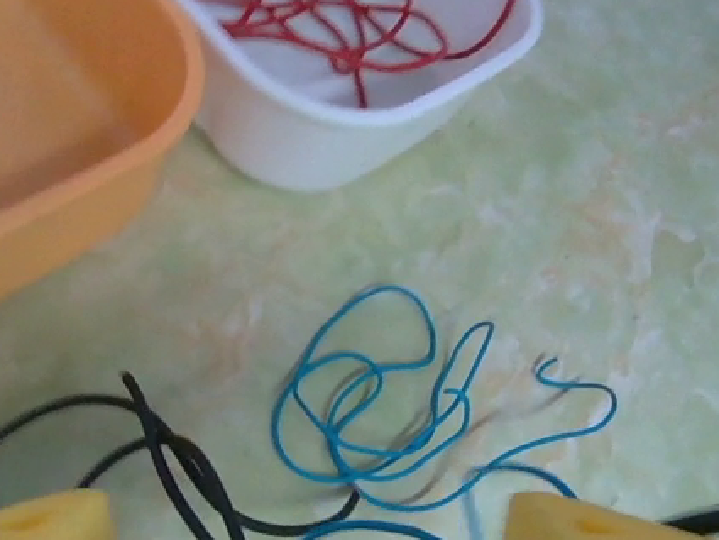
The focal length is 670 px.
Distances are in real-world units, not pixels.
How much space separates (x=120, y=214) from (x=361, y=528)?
0.134 m

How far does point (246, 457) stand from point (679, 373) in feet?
0.673

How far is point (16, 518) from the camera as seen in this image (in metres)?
0.076

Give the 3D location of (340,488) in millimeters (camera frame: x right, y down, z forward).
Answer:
(-7, 76, 230)

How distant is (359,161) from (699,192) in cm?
22.2

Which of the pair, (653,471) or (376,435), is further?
(653,471)

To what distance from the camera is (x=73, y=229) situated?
0.195 meters

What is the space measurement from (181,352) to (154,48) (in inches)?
4.22

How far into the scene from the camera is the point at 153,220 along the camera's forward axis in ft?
0.825

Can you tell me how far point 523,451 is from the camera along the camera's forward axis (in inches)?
10.39

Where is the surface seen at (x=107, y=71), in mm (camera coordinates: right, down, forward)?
(-99, -78, 254)

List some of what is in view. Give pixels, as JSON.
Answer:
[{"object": "black cable", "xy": [205, 474]}, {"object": "white tray", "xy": [439, 121]}, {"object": "light blue cable", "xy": [371, 395]}]

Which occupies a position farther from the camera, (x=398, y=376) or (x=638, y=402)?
(x=638, y=402)

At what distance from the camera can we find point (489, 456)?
25.7cm

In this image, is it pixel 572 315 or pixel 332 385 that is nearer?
pixel 332 385

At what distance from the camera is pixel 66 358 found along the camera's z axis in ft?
0.706

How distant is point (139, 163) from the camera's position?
0.606 feet

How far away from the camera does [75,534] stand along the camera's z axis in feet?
0.256
